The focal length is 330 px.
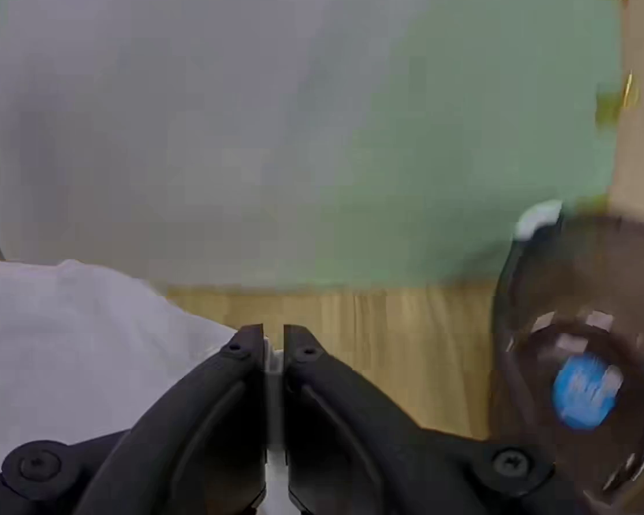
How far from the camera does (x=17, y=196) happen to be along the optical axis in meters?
0.41

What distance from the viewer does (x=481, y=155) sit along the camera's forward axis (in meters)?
0.38

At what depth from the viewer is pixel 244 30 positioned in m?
0.29

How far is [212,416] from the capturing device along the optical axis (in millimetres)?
68

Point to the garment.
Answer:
[59, 329]

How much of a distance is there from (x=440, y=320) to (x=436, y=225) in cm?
13.4

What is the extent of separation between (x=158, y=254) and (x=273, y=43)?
0.35m

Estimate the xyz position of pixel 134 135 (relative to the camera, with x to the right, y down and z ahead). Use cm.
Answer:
(-24.6, -15.2, 36.1)

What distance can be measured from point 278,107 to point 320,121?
2.08 inches

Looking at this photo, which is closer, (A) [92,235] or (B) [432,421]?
(B) [432,421]

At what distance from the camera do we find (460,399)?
364 mm

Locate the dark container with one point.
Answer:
(611, 371)

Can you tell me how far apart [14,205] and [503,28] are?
828mm

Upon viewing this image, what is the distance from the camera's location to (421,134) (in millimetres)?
366

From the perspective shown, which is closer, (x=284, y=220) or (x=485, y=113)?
(x=485, y=113)

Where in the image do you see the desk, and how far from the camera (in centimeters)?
(383, 324), 45.7 centimeters

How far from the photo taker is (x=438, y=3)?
0.28 metres

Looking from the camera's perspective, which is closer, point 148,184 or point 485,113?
point 485,113

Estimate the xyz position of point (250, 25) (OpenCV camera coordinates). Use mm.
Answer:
(-74, -251, 289)

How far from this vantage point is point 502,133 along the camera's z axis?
363mm
